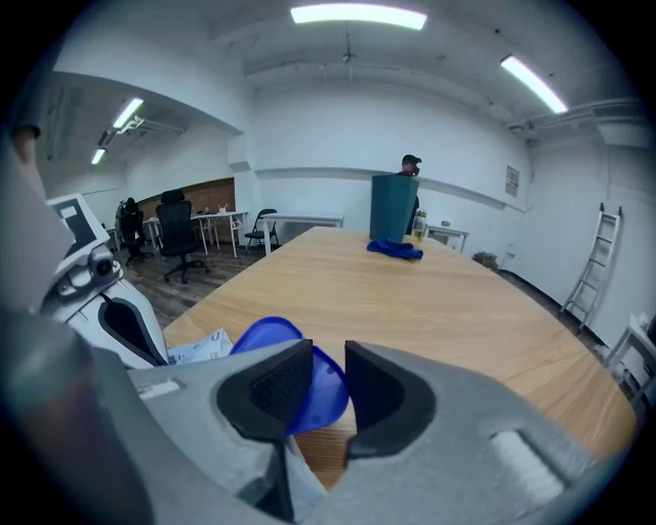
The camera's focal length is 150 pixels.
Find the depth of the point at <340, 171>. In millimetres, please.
2291 mm from the camera.
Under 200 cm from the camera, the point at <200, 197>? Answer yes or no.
No
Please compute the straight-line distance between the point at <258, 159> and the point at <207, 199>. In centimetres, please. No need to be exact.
About 149 cm apart.
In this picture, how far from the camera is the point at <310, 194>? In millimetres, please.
Estimated at 2486 mm.
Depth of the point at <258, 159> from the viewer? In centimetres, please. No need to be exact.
Looks like 222 cm.
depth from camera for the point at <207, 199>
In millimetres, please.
Estimated at 2620 mm.
